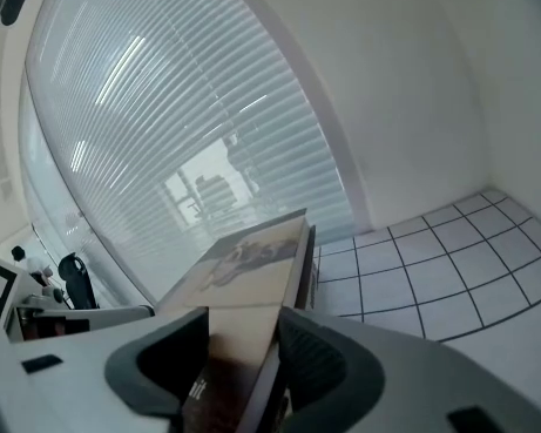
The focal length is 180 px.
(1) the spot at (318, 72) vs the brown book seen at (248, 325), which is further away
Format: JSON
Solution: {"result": "spot at (318, 72)"}
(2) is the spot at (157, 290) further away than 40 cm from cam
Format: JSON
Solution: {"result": true}
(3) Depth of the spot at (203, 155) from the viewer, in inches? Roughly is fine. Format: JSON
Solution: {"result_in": 15}
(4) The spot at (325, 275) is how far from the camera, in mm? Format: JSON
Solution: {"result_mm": 289}
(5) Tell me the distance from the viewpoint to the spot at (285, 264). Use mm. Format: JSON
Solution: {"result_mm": 125}
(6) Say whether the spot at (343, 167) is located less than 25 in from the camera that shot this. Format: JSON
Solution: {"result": true}
